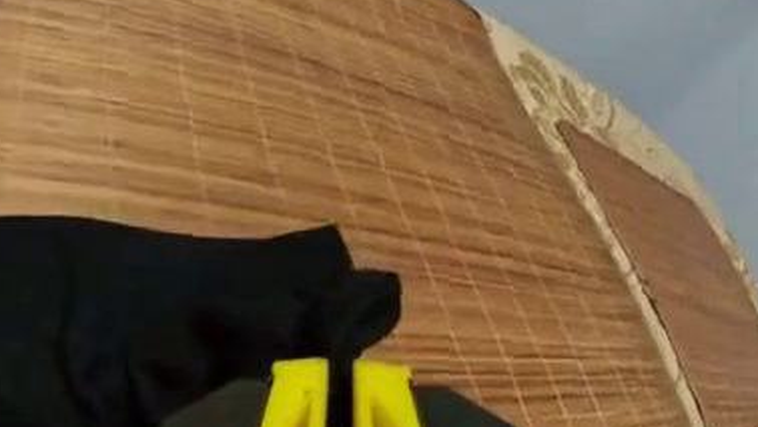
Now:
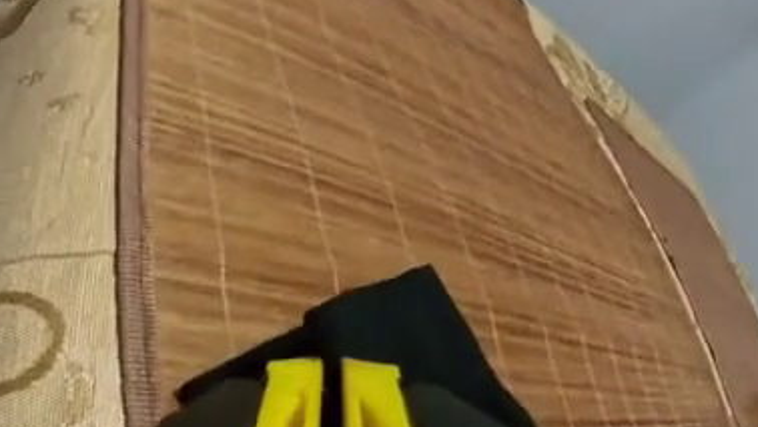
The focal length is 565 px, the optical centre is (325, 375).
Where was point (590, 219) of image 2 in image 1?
[542, 289]
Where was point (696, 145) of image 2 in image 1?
[702, 135]
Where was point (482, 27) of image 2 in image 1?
[423, 66]
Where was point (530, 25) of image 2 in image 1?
[491, 45]
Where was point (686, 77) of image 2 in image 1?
[686, 64]
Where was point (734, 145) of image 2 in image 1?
[742, 132]
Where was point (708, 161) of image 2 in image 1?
[716, 152]
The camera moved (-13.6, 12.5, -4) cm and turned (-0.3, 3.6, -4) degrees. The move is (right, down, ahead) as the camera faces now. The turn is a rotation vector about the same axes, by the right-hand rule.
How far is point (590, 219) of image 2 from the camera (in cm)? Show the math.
Match in image 1: (542, 289)
Lens distortion: too large to triangulate
Estimated depth: about 72.3 cm
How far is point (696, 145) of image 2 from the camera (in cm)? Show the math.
Match in image 1: (702, 135)
Lens distortion: too large to triangulate
Estimated depth: about 239.3 cm
